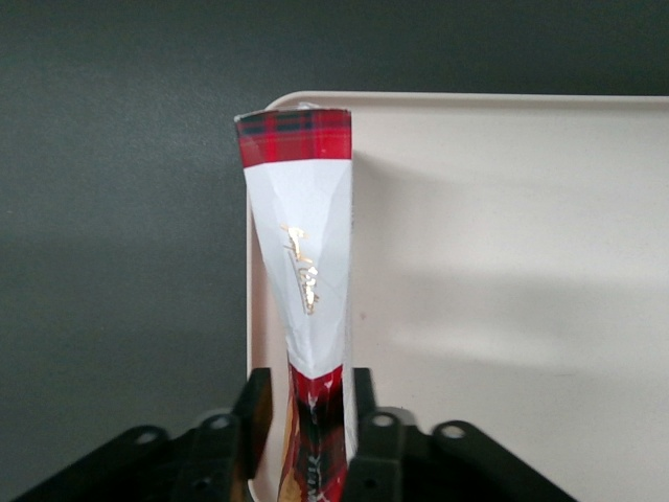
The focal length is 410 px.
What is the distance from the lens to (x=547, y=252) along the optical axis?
23.3 cm

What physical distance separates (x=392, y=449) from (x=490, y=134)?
0.188 meters

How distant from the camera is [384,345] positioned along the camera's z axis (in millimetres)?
242

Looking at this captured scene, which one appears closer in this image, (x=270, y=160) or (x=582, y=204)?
(x=270, y=160)

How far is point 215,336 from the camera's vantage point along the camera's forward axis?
24.5cm

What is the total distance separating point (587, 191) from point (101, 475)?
0.255 meters

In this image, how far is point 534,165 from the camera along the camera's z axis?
0.229 metres

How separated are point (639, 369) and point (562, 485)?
8.4 centimetres

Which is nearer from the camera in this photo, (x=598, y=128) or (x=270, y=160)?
(x=270, y=160)

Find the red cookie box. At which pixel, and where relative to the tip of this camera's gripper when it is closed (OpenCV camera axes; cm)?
[303, 240], offset (0.1, -5.8, -2.9)

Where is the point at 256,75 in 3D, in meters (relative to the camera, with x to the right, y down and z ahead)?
(-0.046, -0.103, 0.230)

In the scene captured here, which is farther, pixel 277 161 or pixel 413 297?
pixel 413 297

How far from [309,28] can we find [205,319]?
179 millimetres

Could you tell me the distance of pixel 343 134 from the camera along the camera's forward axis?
13.5 cm

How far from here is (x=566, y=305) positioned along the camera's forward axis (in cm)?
23.6

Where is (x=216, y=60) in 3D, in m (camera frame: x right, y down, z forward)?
(-0.069, -0.112, 0.231)

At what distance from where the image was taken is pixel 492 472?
92mm

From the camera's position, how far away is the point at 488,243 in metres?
0.234
